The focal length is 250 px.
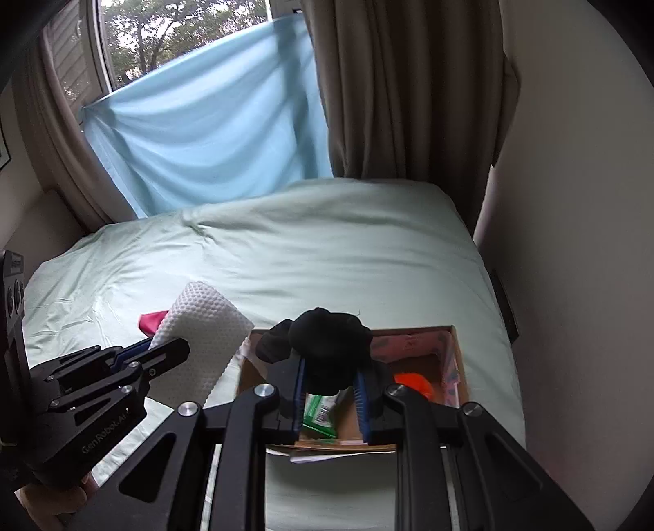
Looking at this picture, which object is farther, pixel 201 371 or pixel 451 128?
pixel 451 128

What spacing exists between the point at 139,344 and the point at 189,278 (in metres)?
0.54

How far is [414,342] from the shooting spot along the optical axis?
1.169 feet

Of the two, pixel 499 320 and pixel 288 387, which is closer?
pixel 288 387

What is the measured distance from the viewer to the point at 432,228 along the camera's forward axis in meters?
0.58

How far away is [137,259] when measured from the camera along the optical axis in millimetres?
711

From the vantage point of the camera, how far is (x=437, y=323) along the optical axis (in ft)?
1.44

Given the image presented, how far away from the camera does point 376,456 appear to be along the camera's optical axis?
1.024 ft

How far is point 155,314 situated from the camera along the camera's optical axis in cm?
48.5

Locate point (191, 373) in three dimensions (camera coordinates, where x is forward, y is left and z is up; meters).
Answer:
(0.151, 0.097, -0.068)

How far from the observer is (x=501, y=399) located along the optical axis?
0.32m

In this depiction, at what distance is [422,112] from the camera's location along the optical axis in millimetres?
582

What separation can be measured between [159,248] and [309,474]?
814 mm

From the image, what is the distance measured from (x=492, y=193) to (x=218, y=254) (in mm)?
865

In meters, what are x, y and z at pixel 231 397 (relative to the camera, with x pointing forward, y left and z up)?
(0.408, 0.180, -0.221)

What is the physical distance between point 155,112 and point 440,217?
1184 millimetres

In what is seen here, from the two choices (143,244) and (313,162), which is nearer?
(143,244)

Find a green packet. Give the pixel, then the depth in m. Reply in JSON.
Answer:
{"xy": [321, 411], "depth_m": 0.334}
